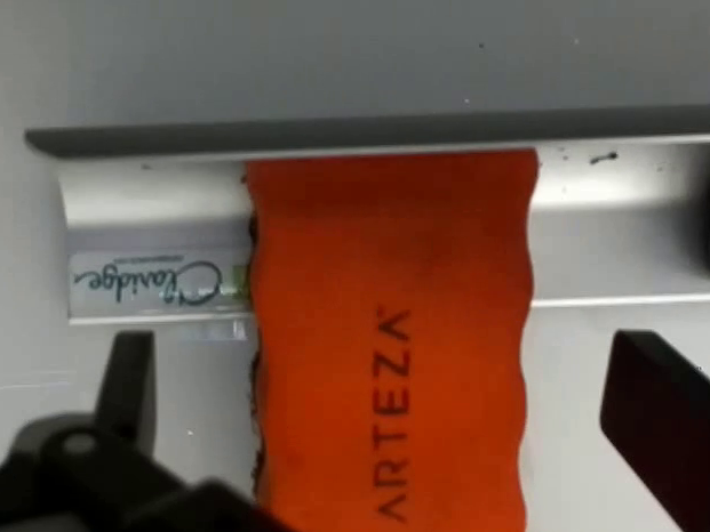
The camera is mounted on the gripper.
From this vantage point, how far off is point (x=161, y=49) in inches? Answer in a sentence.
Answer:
It's roughly 8.4 inches from the lens.
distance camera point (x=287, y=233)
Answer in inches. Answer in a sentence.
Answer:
It's about 6.3 inches away.
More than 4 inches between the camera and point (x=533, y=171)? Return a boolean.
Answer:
true
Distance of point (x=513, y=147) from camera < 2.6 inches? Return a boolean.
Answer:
false
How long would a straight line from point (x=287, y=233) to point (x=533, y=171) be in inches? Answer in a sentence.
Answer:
I get 1.9 inches.
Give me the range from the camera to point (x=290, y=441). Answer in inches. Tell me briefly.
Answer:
6.5 inches, roughly.
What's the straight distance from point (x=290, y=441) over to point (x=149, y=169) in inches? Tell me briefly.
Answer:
Roughly 2.7 inches in a straight line.
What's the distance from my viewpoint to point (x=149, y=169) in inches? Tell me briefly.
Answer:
7.2 inches, roughly.
